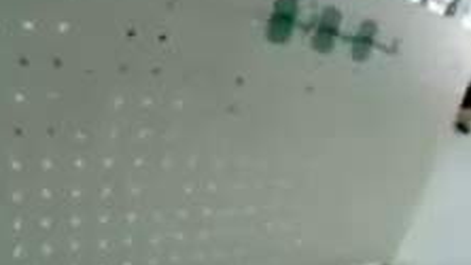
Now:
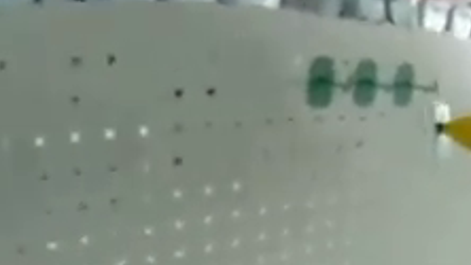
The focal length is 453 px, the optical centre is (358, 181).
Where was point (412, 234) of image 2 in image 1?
[343, 191]
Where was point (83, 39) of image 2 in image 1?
out of view
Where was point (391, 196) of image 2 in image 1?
[329, 148]
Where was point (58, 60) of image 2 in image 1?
out of view
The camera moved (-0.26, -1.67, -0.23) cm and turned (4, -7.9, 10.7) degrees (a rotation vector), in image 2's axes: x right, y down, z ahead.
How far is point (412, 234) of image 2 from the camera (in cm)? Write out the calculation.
Same point in image 1: (343, 191)
Lens distortion: small
With the camera's turn undone = (343, 191) rotated by (-4, 7.9, -10.7) degrees = (410, 220)
Parallax in y = 220 - 234 = -14 px
Pixels from centre = 220 - 181 = 39 px
Depth = (focal length * move down - pixels from centre * move ahead) / parallax = (453 * (-1.67) - 39 * (-0.23)) / (-14) = (-756.51 - (-8.97)) / (-14) = -747.54 / (-14) = 53.4 cm
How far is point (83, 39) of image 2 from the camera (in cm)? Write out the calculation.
Same point in image 1: out of view, so can't triangulate
Depth: about 24.7 cm
